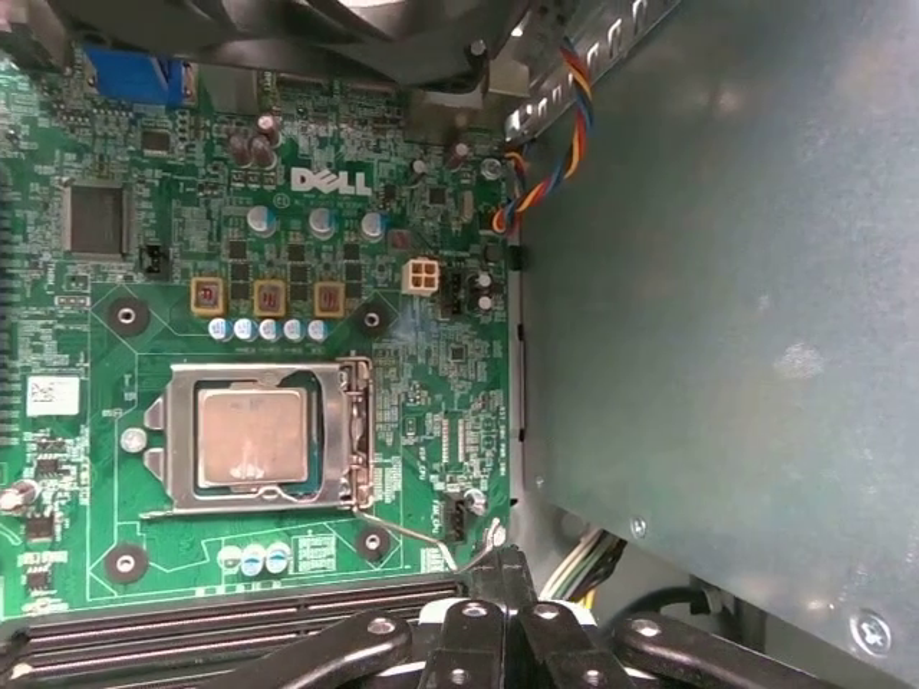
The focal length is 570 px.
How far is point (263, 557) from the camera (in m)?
0.180
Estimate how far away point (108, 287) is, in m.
0.170
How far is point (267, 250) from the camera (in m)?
0.183
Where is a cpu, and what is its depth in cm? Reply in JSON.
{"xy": [256, 434], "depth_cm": 17.5}
